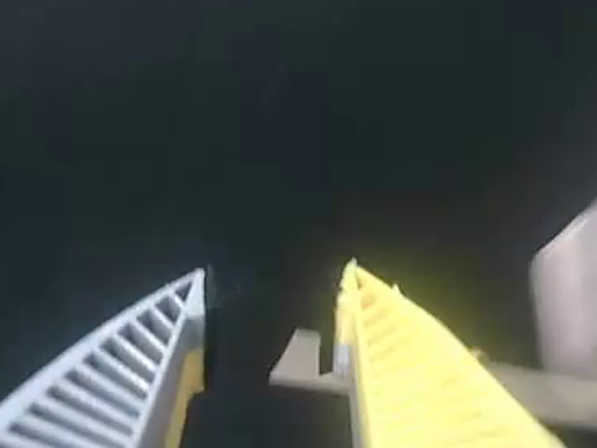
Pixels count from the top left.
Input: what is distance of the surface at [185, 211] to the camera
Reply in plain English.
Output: 297 mm.
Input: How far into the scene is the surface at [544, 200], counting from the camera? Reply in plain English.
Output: I'd say 304 mm.
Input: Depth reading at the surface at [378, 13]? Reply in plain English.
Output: About 340 mm from the camera.
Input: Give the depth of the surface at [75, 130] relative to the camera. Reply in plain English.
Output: Estimated at 308 mm.
